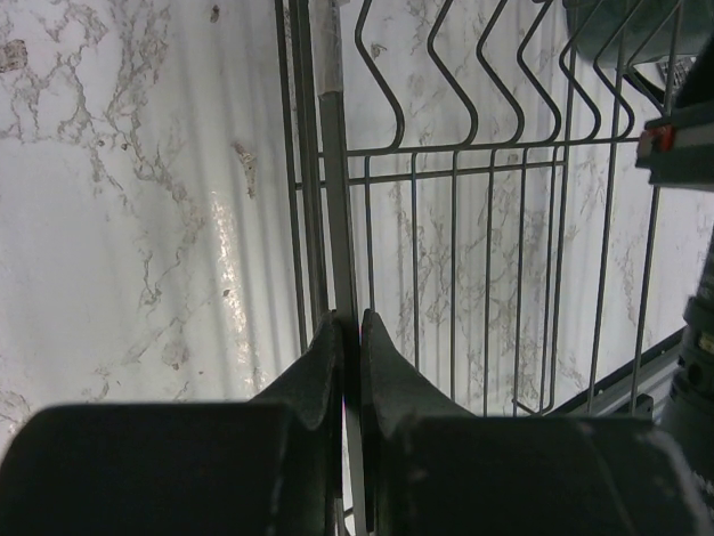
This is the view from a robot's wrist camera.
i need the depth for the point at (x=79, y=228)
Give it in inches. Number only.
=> 7.2
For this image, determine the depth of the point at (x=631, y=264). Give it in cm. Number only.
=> 42.2
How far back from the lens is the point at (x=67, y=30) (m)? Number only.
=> 0.169
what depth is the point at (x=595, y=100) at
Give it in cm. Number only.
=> 34.6
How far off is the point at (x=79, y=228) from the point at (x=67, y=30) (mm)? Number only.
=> 76
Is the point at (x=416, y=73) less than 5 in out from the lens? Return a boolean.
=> false
